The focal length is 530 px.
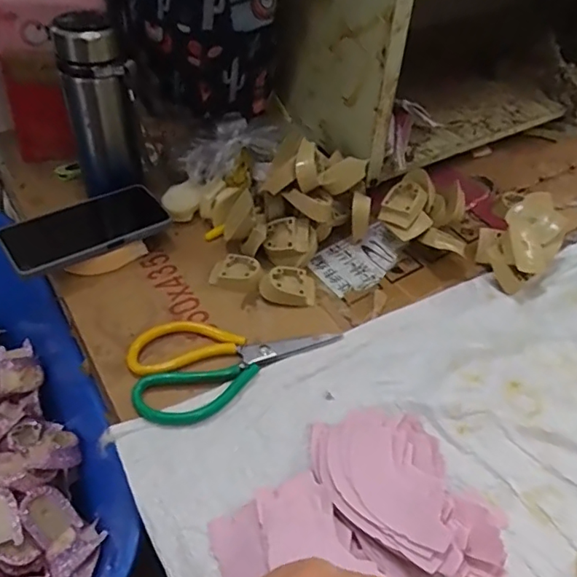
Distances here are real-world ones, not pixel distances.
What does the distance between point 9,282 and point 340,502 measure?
0.738 meters

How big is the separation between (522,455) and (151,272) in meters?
0.392

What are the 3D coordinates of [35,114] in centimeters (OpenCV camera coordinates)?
(-30.5, -21.0, 63.9)

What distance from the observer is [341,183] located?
561 millimetres

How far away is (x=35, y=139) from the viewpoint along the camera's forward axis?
2.166 ft

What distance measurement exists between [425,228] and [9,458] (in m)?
0.496

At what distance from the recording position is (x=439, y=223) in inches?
23.16

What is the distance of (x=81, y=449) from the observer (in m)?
0.551

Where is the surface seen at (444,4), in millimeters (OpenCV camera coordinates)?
(215, -393, 733)

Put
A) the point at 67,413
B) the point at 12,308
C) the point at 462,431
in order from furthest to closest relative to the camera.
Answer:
the point at 12,308 > the point at 67,413 > the point at 462,431

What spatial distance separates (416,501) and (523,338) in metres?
0.215

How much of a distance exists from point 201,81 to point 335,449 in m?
0.423

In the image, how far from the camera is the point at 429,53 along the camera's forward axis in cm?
77.5

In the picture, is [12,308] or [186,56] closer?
[186,56]

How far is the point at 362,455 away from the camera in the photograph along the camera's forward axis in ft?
1.341

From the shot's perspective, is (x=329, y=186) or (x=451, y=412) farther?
(x=329, y=186)

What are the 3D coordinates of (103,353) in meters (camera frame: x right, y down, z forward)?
(-0.169, 0.060, 0.486)

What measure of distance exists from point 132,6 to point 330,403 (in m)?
0.452

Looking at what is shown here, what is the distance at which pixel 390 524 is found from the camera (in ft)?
1.189

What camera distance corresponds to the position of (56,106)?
622mm

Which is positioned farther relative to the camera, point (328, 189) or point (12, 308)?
point (12, 308)

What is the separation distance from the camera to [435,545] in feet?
1.135

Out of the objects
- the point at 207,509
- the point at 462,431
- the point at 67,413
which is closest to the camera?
the point at 207,509
